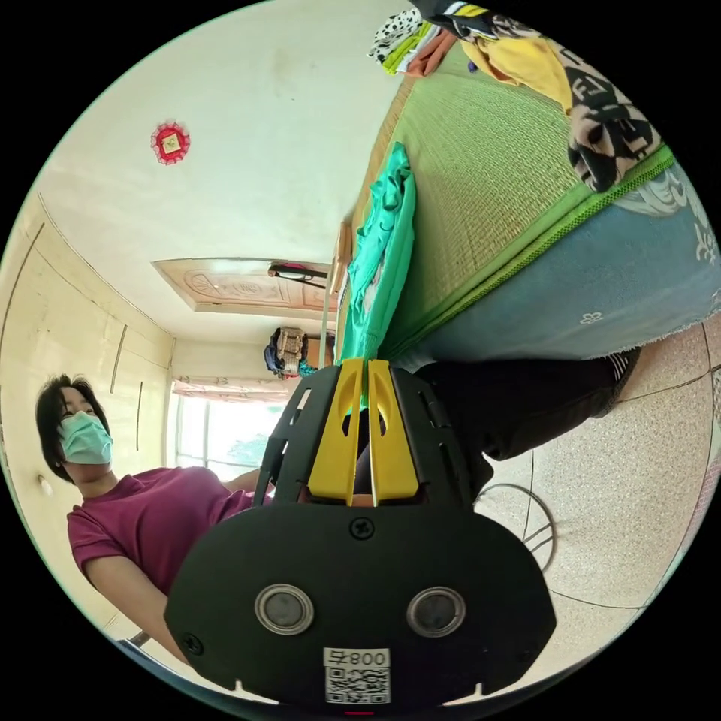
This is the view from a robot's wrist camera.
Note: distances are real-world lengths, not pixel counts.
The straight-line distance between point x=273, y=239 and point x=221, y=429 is 3.36 m.
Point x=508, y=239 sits 0.13 m from the camera.
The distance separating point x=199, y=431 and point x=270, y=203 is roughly 3.91 m.
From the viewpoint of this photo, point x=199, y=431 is 3.09 m away.
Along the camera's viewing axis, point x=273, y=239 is 1.30 m out.
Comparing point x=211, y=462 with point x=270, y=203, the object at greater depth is point x=211, y=462.
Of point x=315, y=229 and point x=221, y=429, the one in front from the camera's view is point x=315, y=229.
